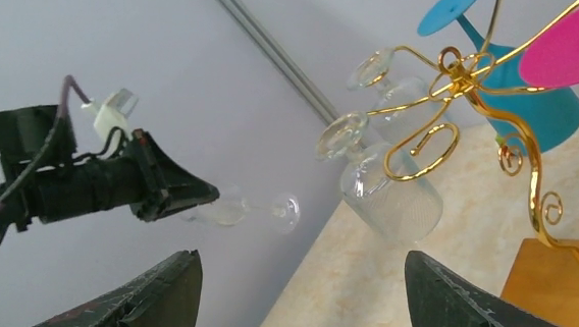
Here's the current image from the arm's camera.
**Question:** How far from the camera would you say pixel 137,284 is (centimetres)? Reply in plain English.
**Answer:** Approximately 10.7cm.

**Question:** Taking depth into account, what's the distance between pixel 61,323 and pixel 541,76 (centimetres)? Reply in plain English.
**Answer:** The distance is about 24.8cm.

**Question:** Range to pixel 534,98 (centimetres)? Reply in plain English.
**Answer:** Depth: 40.0cm.

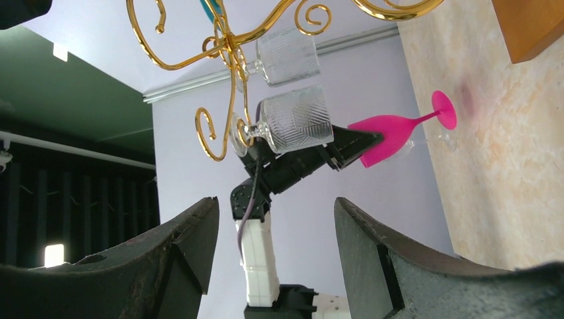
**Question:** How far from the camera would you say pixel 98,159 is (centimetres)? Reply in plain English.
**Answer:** Approximately 200.5cm.

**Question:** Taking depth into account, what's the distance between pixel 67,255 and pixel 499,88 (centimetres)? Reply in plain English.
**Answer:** The distance is about 228.2cm.

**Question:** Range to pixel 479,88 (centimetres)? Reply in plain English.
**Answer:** Depth: 44.9cm.

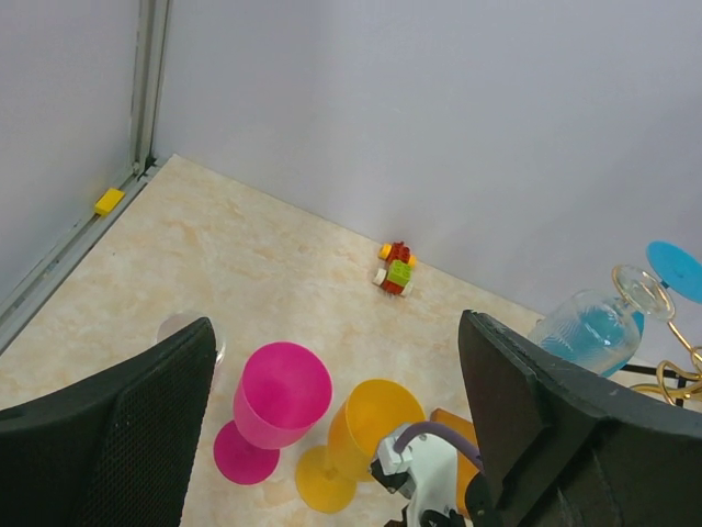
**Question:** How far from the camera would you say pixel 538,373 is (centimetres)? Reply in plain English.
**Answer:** Approximately 9.6cm.

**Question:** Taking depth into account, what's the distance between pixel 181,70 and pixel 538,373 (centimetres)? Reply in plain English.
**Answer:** The distance is about 73.0cm.

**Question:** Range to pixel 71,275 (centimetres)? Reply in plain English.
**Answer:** Depth: 57.9cm.

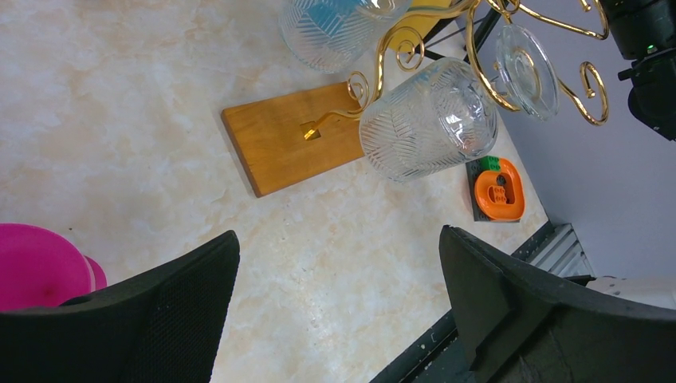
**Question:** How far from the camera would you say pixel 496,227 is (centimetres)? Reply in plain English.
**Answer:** Approximately 67.7cm.

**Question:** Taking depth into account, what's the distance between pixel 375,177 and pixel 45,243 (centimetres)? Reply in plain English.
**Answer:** The distance is about 42.3cm.

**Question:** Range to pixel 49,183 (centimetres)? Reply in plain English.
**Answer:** Depth: 34.4cm.

